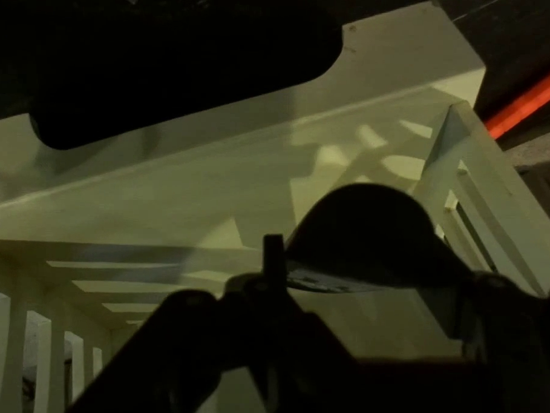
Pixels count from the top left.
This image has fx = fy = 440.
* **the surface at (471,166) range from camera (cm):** 33.1
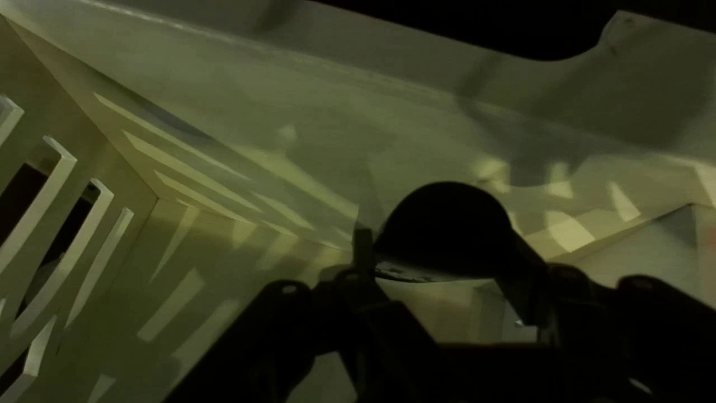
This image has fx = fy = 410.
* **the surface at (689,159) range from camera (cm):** 18.4
